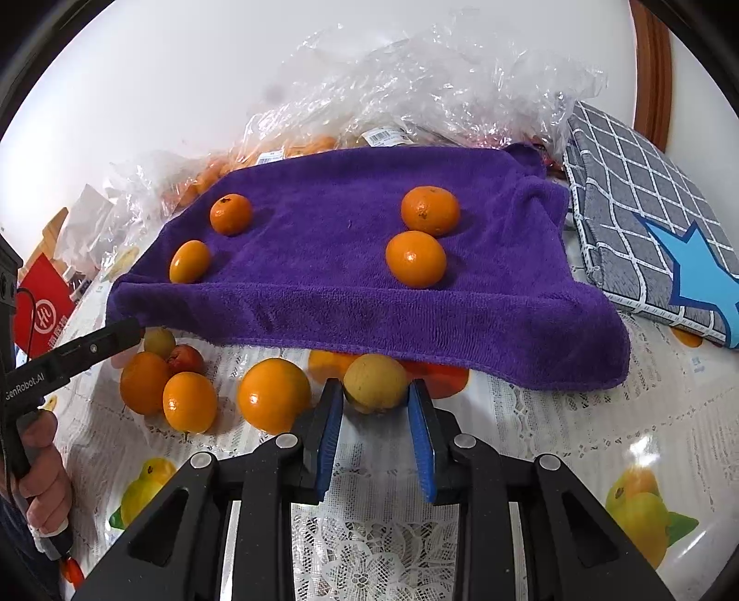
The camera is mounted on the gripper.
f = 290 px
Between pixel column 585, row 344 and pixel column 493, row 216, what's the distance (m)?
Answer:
0.132 meters
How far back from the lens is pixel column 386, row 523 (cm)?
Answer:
9.1 centimeters
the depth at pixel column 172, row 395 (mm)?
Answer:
113 millimeters
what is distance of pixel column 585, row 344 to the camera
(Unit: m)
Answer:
0.098 meters
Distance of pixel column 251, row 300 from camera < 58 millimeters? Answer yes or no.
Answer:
No
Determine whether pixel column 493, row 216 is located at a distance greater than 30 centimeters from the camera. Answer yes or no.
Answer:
No
